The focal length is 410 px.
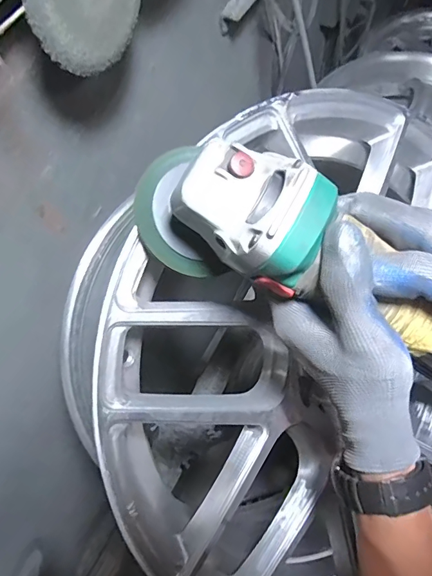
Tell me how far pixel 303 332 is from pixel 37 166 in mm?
337

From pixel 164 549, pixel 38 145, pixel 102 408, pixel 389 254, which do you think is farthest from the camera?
pixel 38 145

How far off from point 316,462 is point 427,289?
0.791 ft

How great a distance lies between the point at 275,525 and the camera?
38.4cm

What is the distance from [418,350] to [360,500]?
105mm

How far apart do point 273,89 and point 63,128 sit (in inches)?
19.67

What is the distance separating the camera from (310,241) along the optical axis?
9.26 inches

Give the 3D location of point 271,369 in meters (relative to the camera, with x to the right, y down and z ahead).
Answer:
(0.052, 0.077, 0.381)

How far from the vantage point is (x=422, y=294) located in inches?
9.15

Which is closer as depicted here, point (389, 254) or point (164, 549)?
point (389, 254)

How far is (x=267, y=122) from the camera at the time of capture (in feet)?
1.18

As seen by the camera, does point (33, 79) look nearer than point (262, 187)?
No

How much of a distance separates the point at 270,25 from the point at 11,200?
53.1 centimetres

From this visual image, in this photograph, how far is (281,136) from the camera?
37.0 centimetres

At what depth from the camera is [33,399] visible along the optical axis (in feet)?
1.96

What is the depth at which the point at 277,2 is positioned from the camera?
0.69 meters

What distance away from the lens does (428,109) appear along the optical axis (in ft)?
2.87

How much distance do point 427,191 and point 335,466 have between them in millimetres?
316

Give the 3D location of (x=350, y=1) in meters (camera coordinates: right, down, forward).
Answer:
(0.381, -0.799, 1.185)

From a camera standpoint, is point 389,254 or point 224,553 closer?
point 389,254

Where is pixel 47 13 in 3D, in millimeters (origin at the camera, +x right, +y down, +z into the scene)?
(-121, -198, 315)

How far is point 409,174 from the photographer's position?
48.3cm

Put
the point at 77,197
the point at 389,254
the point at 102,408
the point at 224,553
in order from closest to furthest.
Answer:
1. the point at 389,254
2. the point at 102,408
3. the point at 224,553
4. the point at 77,197
